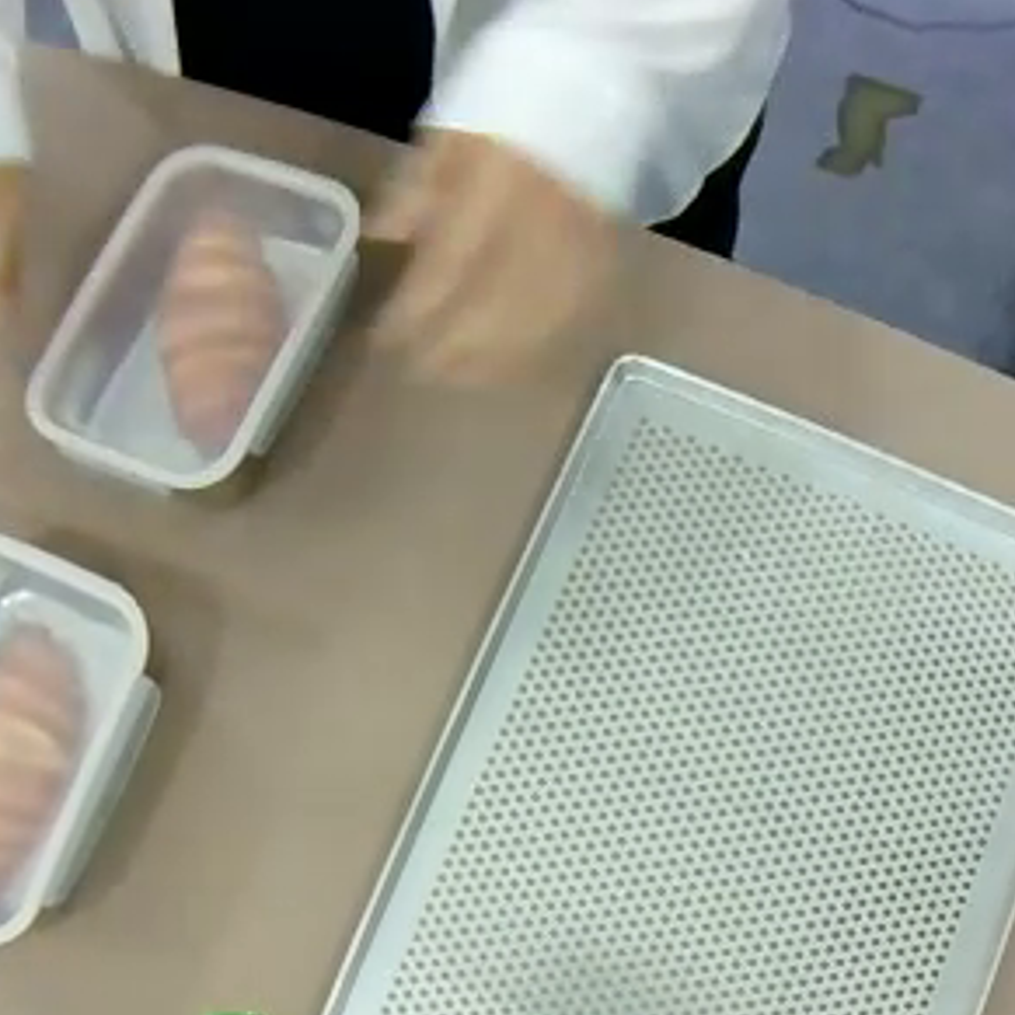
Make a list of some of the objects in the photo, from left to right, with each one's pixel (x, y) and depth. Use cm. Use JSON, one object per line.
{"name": "clear plastic container", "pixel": [95, 388], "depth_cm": 65.2}
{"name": "brown bread roll", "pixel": [221, 315], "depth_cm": 67.4}

